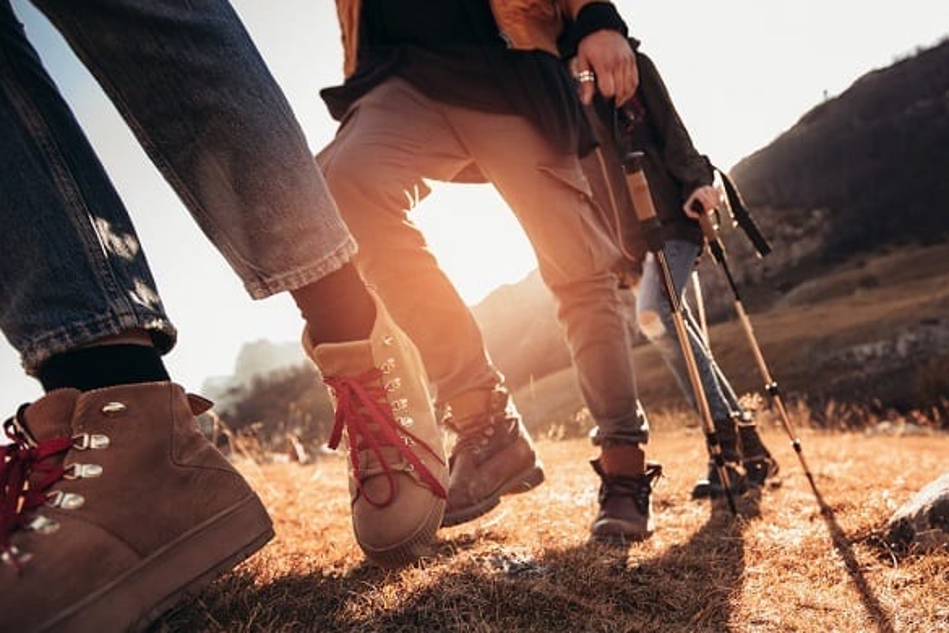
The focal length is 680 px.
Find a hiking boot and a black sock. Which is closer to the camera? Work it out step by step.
Hiking boot: at (386, 439), depth ~ 59.7 cm
Black sock: at (103, 367), depth ~ 49.9 cm
Comparison: 49.9 < 59.7
Closer: black sock
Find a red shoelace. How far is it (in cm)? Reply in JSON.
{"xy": [373, 429], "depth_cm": 60.1}
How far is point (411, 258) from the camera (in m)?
0.782
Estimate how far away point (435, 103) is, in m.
0.813
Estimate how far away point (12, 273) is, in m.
0.490
